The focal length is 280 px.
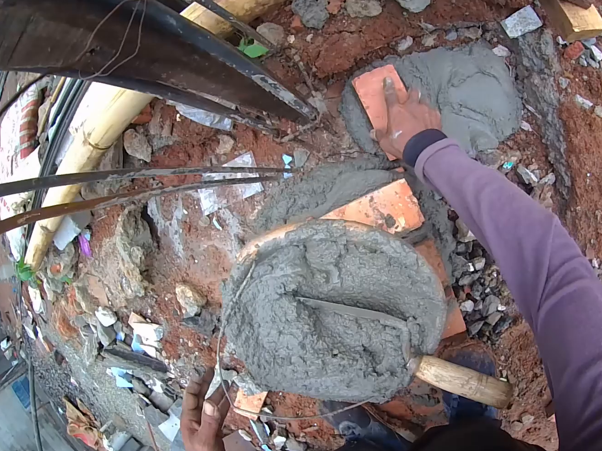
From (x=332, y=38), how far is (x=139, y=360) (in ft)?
3.49

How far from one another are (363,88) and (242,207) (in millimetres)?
366

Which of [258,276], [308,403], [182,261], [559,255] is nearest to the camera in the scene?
[559,255]

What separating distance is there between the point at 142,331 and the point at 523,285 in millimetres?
989

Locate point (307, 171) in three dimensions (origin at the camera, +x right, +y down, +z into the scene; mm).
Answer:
(12, -109, 559)

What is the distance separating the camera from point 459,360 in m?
0.37

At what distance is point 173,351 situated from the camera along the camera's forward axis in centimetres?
79.0

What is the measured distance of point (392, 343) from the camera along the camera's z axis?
0.30 m

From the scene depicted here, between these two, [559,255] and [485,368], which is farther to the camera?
[485,368]

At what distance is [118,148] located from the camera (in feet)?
1.69

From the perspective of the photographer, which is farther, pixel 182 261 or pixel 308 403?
pixel 182 261

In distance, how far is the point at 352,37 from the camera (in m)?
0.35

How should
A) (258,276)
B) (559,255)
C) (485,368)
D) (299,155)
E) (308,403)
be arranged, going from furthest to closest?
1. (308,403)
2. (299,155)
3. (485,368)
4. (258,276)
5. (559,255)

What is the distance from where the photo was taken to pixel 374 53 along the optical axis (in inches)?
17.91

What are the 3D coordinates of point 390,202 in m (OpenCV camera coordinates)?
(0.131, -0.035, 0.402)

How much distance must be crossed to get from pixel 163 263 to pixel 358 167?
612 mm

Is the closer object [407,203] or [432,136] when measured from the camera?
[432,136]

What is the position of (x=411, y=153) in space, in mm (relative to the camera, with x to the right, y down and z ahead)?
(142, -98, 344)

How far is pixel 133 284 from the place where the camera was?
0.68 metres

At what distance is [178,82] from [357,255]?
0.23 metres

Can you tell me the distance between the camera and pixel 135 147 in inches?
20.79

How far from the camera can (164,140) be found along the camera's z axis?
53.7 cm

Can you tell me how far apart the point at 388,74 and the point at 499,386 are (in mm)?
482
